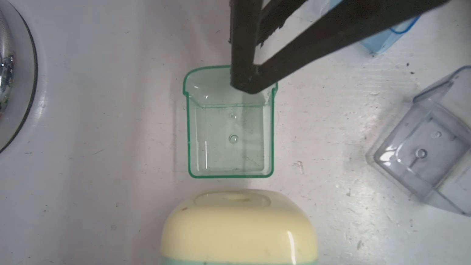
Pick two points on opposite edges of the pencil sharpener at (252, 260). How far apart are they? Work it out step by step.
True span ≈ 5.4 cm
Endpoints: (161, 260), (316, 260)
Span in the image = 316 - 161 = 155 px
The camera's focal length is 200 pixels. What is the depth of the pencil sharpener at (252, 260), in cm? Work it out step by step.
Distance = focal length · true span / span in the image = 200 · 5.4 / 155 = 7.0 cm
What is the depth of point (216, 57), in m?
0.156
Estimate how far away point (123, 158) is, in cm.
16.1
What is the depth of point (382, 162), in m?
0.139
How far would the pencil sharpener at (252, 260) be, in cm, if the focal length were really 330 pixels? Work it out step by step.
Distance = focal length · true span / span in the image = 330 · 5.4 / 155 = 11.5 cm
